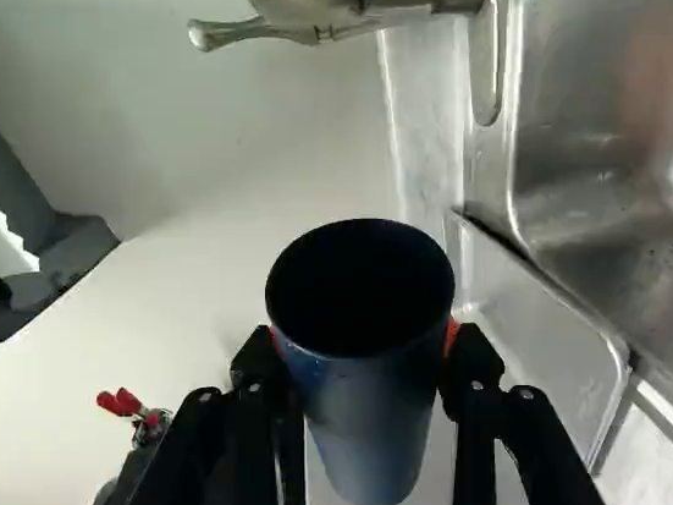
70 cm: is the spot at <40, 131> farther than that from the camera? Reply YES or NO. NO
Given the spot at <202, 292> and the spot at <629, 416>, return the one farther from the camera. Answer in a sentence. Seen from the camera, of the spot at <202, 292> and the spot at <629, 416> the further one is the spot at <202, 292>.
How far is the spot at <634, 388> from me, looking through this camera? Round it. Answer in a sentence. The spot at <634, 388> lies at roughly 21 cm from the camera.
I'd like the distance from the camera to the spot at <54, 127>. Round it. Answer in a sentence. The spot at <54, 127> sits 39 cm from the camera.
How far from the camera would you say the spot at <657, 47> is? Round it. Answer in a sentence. The image puts the spot at <657, 47> at a depth of 24 cm.
